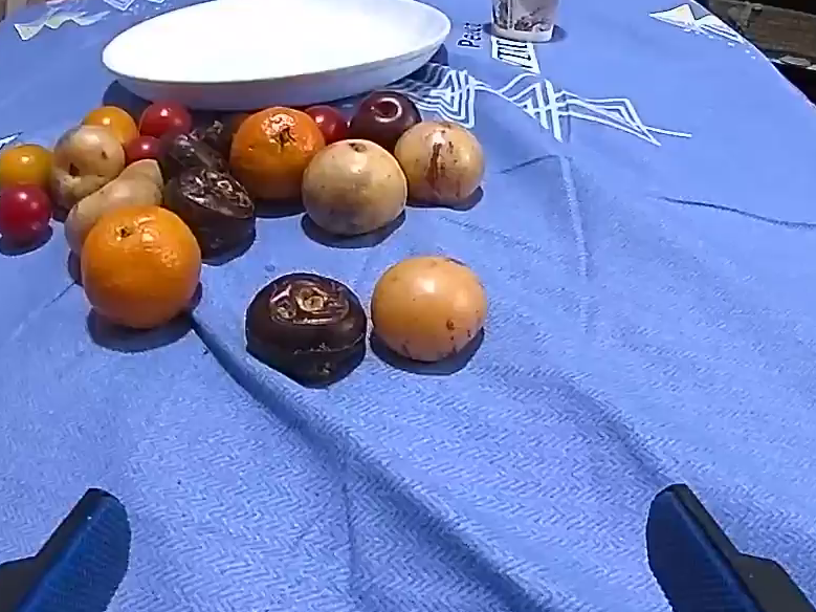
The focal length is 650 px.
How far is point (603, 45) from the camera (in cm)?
52.4
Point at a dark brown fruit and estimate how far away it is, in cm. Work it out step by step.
Pixel: (308, 322)
Opposite edges: (254, 295), (362, 356)
Span in pixels = √((362 − 254)² + (356 − 295)²) = 124 px
Physical span ≈ 4.2 cm
Distance from the camera = focal length × physical span ÷ span in pixels = 650 × 4.2 ÷ 124 = 22.0 cm
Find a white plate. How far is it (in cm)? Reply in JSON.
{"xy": [290, 48], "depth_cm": 48.1}
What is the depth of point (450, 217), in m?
0.29
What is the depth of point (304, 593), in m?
0.15
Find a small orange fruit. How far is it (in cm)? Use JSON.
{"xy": [272, 147], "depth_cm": 28.5}
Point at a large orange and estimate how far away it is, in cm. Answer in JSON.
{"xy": [138, 261], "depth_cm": 21.6}
